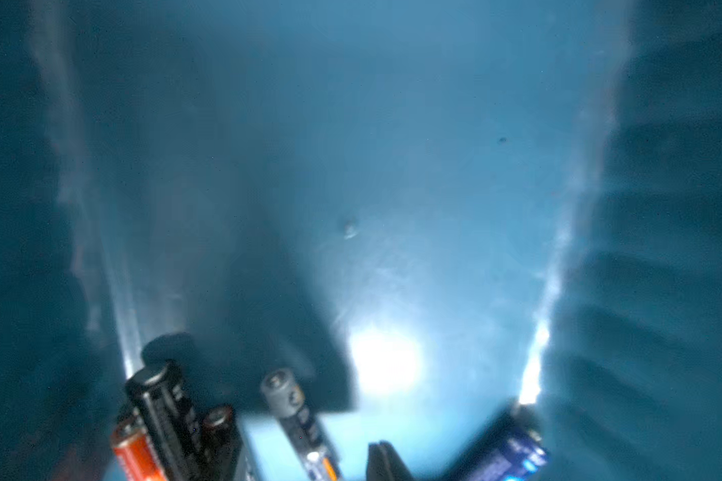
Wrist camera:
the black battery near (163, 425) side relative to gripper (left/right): Left
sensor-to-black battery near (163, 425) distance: 0.090 metres
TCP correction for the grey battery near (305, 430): Left 0.004 metres; up 0.001 metres
